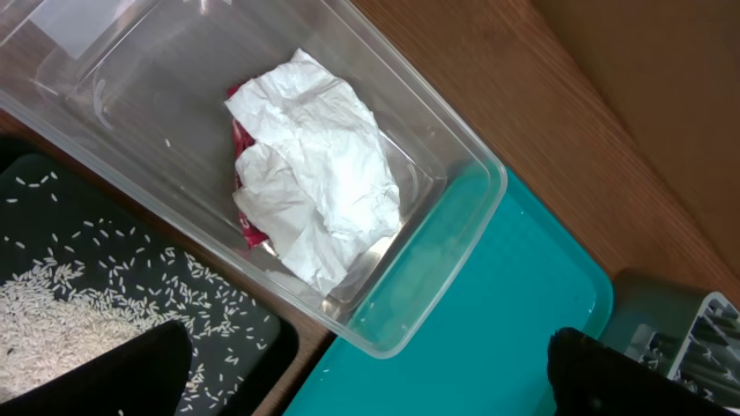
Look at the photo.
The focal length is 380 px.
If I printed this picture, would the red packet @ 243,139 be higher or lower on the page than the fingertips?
The red packet @ 243,139 is higher in the picture.
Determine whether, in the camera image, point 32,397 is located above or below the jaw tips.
In the camera image, point 32,397 is below the jaw tips.
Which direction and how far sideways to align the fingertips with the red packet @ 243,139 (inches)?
4 in left or so.
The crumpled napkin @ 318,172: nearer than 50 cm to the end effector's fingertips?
Yes.
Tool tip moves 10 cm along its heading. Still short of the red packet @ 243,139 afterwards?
Yes.
